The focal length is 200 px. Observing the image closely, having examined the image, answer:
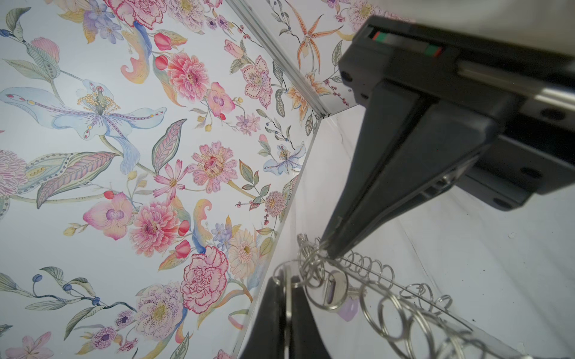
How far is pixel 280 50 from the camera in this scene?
792mm

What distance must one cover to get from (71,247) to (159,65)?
0.451 meters

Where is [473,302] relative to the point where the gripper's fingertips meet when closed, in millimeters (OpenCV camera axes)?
(282, 126, 204)

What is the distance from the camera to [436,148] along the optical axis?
7.5 cm

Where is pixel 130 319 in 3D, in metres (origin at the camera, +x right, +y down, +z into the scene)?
(-0.350, 0.310, 0.459)

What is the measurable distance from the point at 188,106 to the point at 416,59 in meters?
0.627

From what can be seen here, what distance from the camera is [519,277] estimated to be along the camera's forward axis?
0.281 metres

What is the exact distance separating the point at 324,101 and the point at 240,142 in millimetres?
450

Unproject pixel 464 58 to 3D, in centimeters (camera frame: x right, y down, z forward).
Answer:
(6.9, -4.2, 7.7)

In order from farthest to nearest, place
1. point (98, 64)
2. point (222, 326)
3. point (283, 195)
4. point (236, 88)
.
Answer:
point (283, 195) → point (236, 88) → point (222, 326) → point (98, 64)

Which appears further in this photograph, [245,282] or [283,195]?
[283,195]

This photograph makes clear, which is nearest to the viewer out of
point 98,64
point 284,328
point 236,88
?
point 284,328

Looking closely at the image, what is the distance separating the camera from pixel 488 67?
0.073 m

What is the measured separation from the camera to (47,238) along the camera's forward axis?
15.57 inches

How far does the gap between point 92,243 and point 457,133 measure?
61.6 centimetres

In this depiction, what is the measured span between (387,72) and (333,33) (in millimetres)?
722

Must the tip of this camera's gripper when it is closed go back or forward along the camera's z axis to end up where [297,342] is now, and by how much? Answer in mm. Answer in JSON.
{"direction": "back", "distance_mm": 34}

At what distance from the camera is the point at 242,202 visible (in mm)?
674

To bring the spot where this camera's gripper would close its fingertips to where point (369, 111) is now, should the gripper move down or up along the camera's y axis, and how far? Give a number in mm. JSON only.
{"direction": "up", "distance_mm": 77}

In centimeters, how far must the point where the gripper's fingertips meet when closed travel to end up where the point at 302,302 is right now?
2.0

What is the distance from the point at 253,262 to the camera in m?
0.669

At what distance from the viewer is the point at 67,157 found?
42.3 centimetres

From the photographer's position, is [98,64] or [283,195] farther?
[283,195]

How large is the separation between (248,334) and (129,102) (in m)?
0.653

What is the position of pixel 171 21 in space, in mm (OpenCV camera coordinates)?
(-323, -409, 578)

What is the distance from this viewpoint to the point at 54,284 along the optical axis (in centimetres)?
39.4
